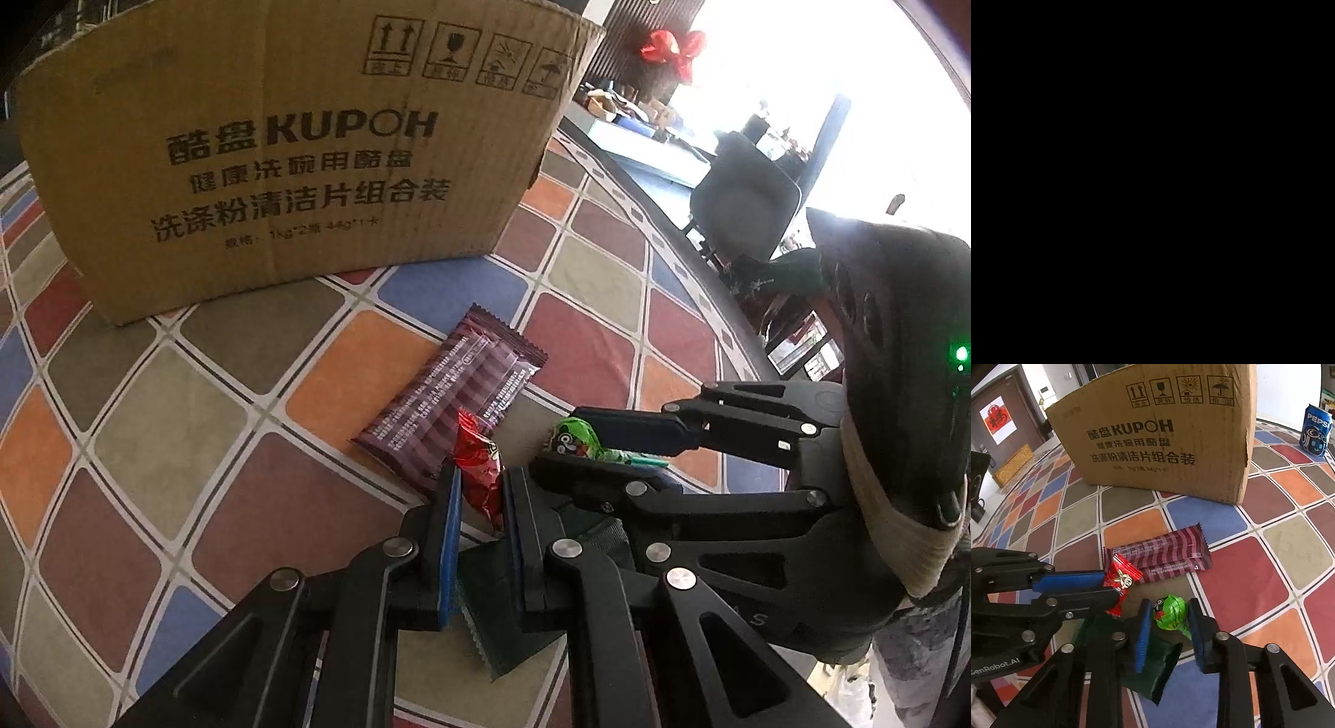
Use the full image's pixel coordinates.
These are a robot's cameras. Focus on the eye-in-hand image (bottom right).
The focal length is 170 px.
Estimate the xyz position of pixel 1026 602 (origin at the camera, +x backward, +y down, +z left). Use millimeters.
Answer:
(-168, 67, 164)

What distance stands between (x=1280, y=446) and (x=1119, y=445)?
0.967 ft

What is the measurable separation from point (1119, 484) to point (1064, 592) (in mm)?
170

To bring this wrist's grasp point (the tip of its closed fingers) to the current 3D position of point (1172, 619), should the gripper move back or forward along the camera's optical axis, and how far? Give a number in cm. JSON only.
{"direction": "back", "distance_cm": 2.3}

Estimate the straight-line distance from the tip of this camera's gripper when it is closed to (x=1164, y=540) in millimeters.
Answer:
55

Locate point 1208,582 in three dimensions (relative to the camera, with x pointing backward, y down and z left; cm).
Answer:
(-13.1, 2.9, -4.4)

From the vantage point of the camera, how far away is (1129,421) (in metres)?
0.125

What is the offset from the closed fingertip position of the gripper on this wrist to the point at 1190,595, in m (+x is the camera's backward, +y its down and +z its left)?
(-0.003, -0.006, -0.016)

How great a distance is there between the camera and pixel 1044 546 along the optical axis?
210 mm

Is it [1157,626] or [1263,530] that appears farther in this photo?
[1263,530]

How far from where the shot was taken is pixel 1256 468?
0.634 ft

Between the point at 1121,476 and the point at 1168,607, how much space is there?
168mm

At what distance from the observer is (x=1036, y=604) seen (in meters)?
0.077

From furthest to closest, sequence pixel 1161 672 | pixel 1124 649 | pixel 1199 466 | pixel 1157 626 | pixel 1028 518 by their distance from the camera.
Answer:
pixel 1028 518 > pixel 1199 466 > pixel 1157 626 > pixel 1161 672 > pixel 1124 649

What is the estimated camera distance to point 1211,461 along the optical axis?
130mm

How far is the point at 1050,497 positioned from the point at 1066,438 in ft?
0.488

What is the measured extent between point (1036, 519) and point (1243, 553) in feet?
1.055

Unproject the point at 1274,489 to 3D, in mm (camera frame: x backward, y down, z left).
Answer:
(-166, -73, -147)

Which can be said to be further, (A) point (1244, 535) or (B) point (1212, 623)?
(A) point (1244, 535)

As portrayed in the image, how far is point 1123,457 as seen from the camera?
0.563 ft

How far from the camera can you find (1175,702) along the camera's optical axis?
0.277ft

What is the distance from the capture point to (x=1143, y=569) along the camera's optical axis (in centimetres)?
14.2

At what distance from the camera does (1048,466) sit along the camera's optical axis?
1.367 feet

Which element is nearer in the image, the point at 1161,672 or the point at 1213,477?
the point at 1161,672

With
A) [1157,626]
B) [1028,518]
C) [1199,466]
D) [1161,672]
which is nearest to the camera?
[1161,672]

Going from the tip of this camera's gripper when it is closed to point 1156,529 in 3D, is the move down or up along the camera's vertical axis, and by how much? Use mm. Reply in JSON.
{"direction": "up", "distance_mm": 61}

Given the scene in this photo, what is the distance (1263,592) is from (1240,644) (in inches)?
2.75
